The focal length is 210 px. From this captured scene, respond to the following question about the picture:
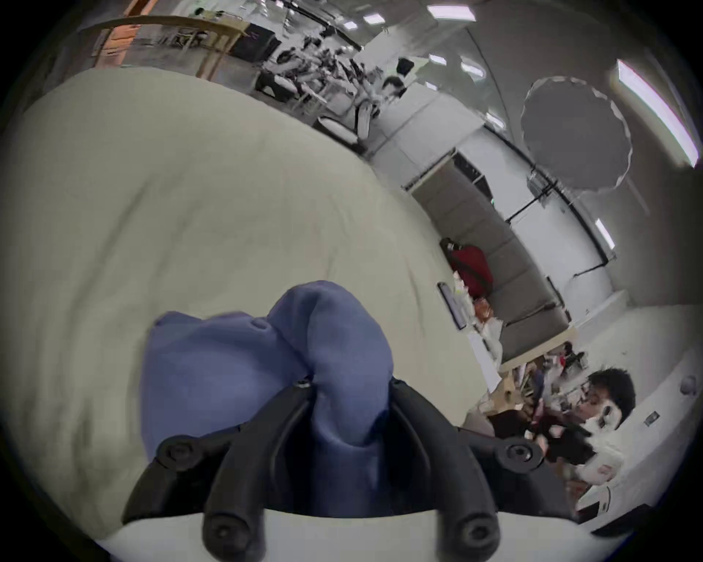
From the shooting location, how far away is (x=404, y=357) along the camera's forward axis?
1.008ft

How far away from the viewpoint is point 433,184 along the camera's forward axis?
3.698 ft

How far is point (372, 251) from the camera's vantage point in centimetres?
42.5

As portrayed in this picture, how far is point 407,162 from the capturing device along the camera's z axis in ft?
8.585

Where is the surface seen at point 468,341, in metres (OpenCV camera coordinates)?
(0.358, 0.183, 0.559)

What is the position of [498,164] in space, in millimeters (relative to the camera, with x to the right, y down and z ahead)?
(4821, -3849, 5016)

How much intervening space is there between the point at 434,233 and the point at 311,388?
104.6 cm

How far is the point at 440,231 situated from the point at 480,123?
7.448ft

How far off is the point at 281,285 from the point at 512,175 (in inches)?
301.23

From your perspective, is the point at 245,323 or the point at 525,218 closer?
the point at 245,323

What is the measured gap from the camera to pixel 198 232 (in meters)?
0.182

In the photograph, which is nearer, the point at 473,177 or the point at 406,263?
the point at 406,263

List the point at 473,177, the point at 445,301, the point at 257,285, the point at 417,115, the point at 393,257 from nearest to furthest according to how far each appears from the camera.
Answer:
the point at 257,285 < the point at 393,257 < the point at 445,301 < the point at 417,115 < the point at 473,177

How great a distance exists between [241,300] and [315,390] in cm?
13.6

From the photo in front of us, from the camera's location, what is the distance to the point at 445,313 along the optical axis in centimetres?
53.7

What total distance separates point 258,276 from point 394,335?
221 mm

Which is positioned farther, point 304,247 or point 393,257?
point 393,257

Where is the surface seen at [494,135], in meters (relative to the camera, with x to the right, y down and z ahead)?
(5.049, -5.170, 4.953)

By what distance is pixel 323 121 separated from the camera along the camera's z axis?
1.889m

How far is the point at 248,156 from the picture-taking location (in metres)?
0.317

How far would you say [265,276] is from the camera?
0.715 feet

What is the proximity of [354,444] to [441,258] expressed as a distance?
2.851 ft

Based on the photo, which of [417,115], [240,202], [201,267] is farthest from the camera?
[417,115]
